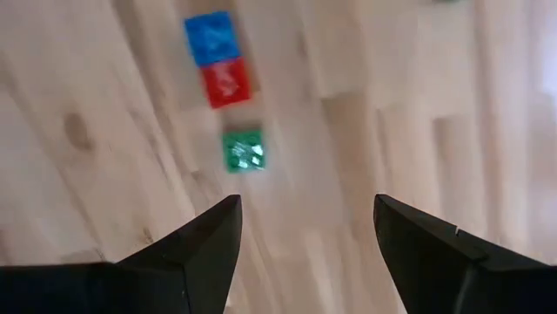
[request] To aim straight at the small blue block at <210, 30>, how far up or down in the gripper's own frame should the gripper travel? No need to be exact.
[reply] Up by 0.07 metres.
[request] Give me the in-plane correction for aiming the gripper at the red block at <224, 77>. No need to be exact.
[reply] Left by 0.05 metres / up by 0.04 metres.
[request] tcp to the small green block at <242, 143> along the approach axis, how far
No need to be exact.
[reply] About 0.12 metres.
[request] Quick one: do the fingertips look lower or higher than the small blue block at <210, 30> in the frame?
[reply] Lower.
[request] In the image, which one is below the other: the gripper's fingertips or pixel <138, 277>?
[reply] Pixel <138, 277>.
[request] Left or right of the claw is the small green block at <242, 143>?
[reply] Left.
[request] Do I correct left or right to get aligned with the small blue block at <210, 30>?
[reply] Left.
